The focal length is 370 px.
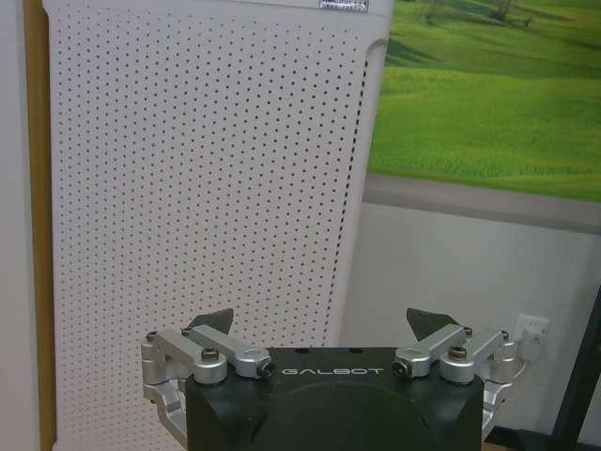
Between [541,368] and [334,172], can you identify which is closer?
[334,172]

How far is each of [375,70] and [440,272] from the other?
69.2cm

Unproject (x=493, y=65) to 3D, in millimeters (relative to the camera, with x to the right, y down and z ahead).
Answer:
(491, -428, 937)

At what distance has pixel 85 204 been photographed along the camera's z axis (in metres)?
0.65

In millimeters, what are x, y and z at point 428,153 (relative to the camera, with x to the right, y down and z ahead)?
(346, -215, 1006)

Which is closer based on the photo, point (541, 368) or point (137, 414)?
point (137, 414)

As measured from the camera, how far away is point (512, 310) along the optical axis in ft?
3.48

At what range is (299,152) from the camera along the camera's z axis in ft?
1.89

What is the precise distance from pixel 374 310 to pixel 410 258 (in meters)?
0.19

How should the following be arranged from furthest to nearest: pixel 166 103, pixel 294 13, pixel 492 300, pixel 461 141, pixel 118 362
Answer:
pixel 492 300 > pixel 461 141 > pixel 118 362 > pixel 166 103 > pixel 294 13

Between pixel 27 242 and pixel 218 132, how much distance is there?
417mm

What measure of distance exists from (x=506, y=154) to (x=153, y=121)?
871 millimetres

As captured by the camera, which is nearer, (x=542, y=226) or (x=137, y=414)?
(x=137, y=414)

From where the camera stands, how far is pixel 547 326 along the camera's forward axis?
1053 millimetres

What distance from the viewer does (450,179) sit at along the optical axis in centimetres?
101.1

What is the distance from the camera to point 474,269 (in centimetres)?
105.2

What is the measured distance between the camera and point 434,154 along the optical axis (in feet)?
3.29

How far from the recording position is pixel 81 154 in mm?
632

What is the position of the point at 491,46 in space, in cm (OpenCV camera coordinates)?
(48.2, -47.2, 92.9)

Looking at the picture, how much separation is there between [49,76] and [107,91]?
0.13m

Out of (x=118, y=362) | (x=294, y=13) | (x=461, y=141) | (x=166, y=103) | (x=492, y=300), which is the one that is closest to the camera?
(x=294, y=13)

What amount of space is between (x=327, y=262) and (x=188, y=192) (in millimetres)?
258

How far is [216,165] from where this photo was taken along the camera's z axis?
0.60m
